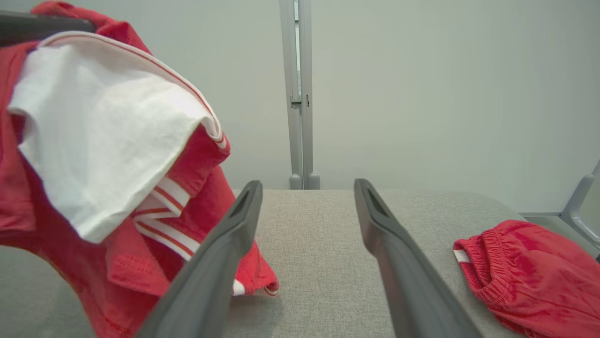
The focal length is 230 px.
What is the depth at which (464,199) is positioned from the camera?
40.4cm

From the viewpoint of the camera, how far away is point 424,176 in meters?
0.71

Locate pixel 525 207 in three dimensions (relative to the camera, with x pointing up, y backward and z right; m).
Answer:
(-0.126, -0.726, 0.733)

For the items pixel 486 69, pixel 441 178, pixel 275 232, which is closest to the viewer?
pixel 275 232

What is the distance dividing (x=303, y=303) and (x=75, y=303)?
10.15 inches

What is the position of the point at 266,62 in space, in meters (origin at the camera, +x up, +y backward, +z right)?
(0.279, -0.604, -0.086)

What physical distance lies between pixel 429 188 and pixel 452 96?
0.926 feet

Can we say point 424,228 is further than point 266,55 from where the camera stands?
No

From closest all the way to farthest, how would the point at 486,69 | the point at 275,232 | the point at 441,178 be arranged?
the point at 275,232 < the point at 486,69 < the point at 441,178

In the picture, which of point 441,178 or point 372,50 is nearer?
point 372,50

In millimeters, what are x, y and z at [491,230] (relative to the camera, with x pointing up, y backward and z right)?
(-73, -269, 229)

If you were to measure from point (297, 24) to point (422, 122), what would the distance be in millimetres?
425

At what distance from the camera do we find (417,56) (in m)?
0.57

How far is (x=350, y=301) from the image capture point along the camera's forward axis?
0.24m

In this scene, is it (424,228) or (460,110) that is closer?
(424,228)

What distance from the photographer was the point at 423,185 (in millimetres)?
726

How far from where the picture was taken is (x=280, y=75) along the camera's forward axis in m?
0.62

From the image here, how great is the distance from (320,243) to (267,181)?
472 millimetres

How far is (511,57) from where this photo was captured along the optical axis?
55.0 cm

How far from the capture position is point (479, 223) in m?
0.34

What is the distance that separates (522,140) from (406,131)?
1.084 feet

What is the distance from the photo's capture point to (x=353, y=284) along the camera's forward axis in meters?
0.26

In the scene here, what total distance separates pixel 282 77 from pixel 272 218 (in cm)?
41.3
